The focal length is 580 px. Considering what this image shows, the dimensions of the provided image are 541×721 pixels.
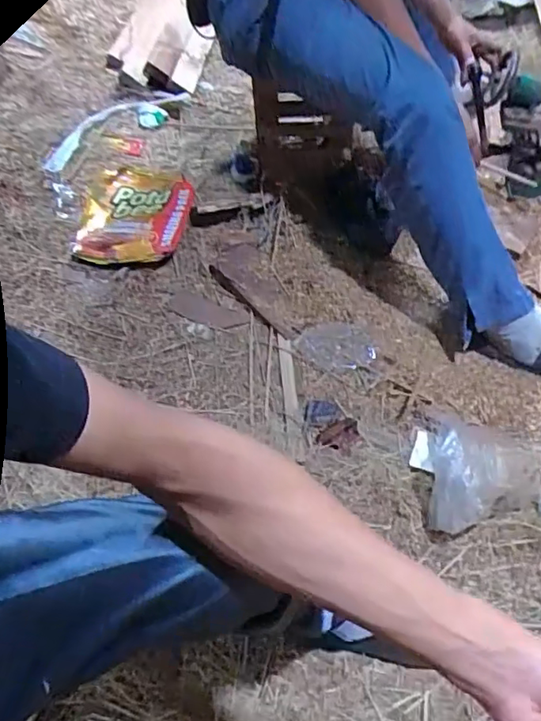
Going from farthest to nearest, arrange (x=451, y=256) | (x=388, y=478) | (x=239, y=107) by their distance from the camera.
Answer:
(x=239, y=107) → (x=451, y=256) → (x=388, y=478)

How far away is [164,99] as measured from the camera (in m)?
1.385

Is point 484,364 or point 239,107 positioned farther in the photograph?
point 239,107

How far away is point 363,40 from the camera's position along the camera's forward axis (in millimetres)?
841

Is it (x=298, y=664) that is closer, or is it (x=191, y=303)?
(x=298, y=664)

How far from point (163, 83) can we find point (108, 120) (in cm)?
16.7

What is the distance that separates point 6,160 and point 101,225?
0.254 meters

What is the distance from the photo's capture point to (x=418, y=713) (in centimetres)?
75.3

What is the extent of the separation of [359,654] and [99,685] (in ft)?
1.132

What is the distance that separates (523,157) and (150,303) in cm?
82.1

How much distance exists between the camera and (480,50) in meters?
1.172

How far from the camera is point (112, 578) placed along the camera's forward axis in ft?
1.347

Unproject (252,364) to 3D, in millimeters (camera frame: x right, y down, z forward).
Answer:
(-33, 7, 1056)

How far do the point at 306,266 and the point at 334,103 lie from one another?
303mm

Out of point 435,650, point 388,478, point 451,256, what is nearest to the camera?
point 435,650

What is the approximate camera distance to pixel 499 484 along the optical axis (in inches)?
33.63

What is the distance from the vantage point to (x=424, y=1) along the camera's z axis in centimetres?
109.3

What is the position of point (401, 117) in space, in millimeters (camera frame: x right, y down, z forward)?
(204, -379, 898)

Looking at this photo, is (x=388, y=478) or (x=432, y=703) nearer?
(x=432, y=703)

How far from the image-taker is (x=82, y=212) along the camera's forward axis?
1164 millimetres

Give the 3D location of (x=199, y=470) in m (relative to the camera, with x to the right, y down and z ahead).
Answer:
(-0.044, 0.069, 0.359)

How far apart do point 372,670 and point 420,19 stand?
1.176m

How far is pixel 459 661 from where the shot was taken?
1.123 ft
